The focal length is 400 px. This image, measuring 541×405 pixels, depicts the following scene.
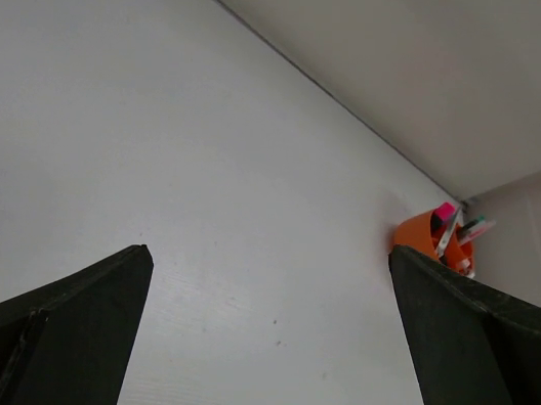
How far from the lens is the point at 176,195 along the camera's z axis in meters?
0.503

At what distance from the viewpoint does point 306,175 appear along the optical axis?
2.234ft

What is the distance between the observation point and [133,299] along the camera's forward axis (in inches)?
5.32

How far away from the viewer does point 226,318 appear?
48.6 cm

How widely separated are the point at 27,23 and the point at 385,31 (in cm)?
55.2

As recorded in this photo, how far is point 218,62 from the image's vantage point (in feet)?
2.094

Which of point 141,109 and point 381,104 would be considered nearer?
point 141,109

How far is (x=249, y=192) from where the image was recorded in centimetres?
58.3

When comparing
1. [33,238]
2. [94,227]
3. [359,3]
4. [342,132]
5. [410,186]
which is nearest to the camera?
[33,238]

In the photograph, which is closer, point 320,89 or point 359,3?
point 359,3

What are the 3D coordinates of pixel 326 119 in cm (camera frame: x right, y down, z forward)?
(11.0, -16.3, 78.3)

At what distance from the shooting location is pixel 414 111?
2.797 feet

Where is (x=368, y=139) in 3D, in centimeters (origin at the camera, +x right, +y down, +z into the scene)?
(21.2, -13.6, 86.1)

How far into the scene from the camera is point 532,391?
64 millimetres

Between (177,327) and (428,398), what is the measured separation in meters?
0.372

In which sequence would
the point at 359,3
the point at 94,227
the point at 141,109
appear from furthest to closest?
the point at 359,3 → the point at 141,109 → the point at 94,227

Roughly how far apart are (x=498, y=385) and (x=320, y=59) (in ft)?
2.558

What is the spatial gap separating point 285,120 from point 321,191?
139mm

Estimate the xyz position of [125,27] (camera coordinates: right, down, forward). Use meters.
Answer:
(-0.194, -0.235, 0.544)

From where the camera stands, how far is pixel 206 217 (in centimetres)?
52.0

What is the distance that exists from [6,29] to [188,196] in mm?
264

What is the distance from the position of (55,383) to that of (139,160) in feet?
1.384

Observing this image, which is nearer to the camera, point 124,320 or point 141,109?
point 124,320
